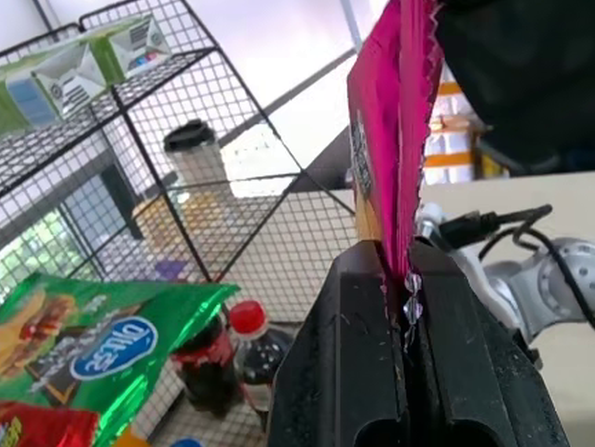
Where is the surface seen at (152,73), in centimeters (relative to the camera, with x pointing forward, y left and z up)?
(52.7, 13.9, 14.3)

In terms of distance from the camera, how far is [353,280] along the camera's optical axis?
0.252ft

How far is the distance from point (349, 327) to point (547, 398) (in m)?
0.025

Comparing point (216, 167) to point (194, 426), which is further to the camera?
point (216, 167)

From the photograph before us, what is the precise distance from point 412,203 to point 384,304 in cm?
1.9

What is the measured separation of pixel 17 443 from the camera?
29.3 centimetres

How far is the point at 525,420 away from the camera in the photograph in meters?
0.061

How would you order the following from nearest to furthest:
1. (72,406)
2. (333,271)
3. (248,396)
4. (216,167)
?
(333,271)
(72,406)
(248,396)
(216,167)

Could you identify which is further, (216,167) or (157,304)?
(216,167)

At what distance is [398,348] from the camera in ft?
0.220

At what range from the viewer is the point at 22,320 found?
0.437m

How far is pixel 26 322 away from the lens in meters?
0.433

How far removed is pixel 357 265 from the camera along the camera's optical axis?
0.262 feet

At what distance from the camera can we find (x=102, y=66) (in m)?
0.476

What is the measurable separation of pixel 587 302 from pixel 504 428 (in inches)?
13.44

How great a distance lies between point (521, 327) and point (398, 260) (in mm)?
323

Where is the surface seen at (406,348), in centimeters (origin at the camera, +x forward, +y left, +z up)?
(7.2, -1.5, -1.7)

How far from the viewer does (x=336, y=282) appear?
7.7 cm

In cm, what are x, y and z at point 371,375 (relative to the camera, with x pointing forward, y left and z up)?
(6.3, -0.9, -1.8)

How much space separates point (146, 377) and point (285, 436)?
0.287 meters

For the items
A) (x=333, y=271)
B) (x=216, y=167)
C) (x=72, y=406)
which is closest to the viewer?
(x=333, y=271)
